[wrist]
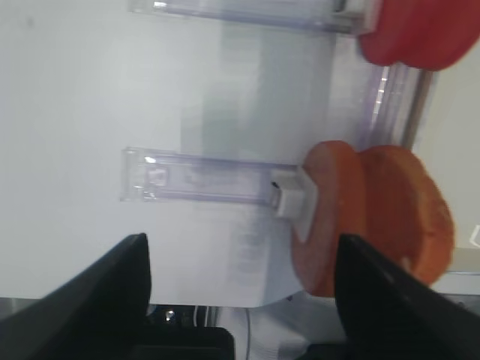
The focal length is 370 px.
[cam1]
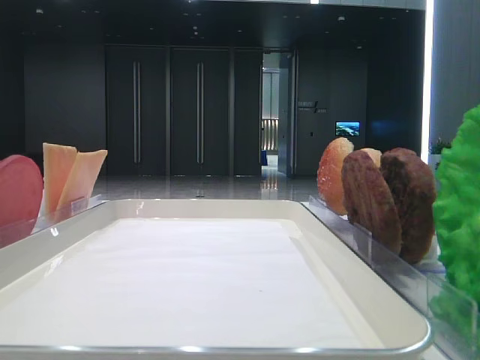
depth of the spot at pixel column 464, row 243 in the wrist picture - 0.31 m
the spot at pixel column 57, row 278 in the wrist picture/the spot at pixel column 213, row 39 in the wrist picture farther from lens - the spot at pixel column 57, row 278 in the wrist picture
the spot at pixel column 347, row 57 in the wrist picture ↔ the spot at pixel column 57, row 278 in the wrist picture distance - 0.28 m
